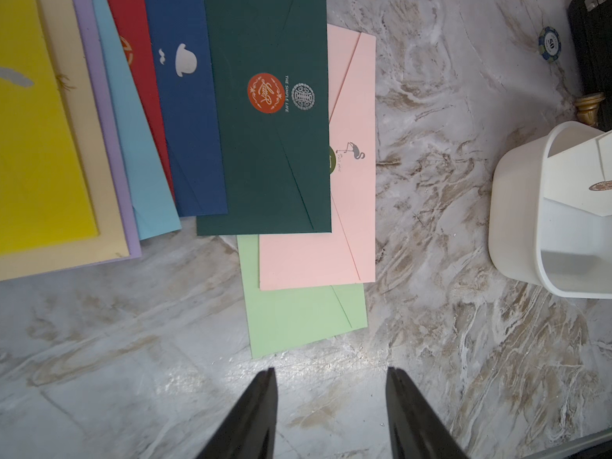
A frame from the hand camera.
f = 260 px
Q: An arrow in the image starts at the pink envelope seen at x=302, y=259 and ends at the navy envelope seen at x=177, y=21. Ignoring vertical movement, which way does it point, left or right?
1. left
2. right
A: 1
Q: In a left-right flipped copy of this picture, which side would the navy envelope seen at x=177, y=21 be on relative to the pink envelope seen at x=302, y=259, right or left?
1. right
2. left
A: 1
